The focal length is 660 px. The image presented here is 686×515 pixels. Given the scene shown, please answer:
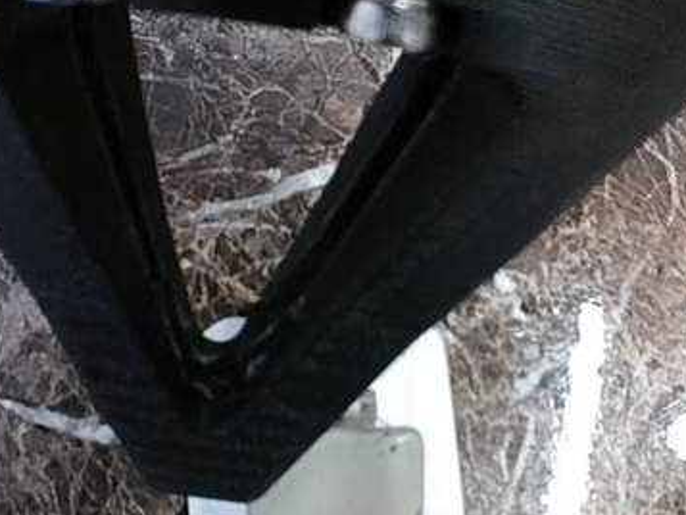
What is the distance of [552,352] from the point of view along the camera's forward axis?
135mm

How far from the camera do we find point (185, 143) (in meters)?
0.156

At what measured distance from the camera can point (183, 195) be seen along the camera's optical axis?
0.150 m

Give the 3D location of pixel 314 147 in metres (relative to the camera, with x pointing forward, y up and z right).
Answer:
(0.155, 0.026, -0.007)

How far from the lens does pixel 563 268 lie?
14.4 centimetres

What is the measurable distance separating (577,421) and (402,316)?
8.8 cm

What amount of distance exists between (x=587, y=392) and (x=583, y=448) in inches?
0.47

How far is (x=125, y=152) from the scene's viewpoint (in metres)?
0.061

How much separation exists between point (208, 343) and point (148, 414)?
1.5cm

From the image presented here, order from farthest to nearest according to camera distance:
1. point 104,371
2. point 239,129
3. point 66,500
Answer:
point 239,129 → point 66,500 → point 104,371

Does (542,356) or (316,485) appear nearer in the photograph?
(316,485)

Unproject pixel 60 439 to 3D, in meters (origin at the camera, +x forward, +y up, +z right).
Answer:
(0.126, -0.038, -0.059)

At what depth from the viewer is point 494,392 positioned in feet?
0.433

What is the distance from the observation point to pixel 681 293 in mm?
141

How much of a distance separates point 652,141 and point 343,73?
0.272 feet

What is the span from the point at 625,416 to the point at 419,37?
115 millimetres

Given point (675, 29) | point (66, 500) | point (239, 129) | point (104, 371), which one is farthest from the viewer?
point (239, 129)

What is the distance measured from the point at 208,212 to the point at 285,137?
2.6 cm

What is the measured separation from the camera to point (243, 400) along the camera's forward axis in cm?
6.9

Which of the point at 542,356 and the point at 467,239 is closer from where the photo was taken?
the point at 467,239

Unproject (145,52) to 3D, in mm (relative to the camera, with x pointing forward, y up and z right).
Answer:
(168, 56, -53)

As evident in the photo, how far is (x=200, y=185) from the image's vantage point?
0.151 metres

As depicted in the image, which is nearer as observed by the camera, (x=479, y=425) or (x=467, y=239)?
(x=467, y=239)
